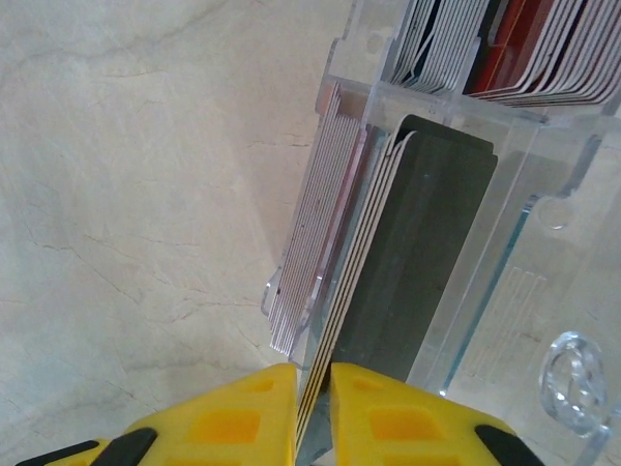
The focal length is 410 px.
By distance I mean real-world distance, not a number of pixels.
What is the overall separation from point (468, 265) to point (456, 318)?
0.079ft

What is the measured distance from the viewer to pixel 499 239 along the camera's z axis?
162 millimetres

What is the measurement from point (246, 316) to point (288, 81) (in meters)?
0.120

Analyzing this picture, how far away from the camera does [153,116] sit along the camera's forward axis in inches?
8.45

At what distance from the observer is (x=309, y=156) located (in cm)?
18.6

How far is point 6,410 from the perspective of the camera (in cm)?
32.3

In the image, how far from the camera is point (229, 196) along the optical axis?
20.6 cm

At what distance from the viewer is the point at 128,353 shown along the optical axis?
256 millimetres

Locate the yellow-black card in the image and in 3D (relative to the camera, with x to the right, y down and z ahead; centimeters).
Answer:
(336, 313), at (0.6, 1.7, 8.7)

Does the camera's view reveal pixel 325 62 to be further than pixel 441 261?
Yes

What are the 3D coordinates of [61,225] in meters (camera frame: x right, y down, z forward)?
(-0.160, -0.005, 0.258)

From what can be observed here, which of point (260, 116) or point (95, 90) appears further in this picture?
point (95, 90)

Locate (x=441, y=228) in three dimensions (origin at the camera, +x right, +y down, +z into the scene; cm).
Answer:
(3.2, -0.1, 9.9)

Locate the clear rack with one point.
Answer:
[559, 293]

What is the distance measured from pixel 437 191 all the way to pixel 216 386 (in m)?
0.192

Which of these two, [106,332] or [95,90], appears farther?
[106,332]

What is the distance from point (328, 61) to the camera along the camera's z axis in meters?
0.175

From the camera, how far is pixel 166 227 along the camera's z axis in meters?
0.226

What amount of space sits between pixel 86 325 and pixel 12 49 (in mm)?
179
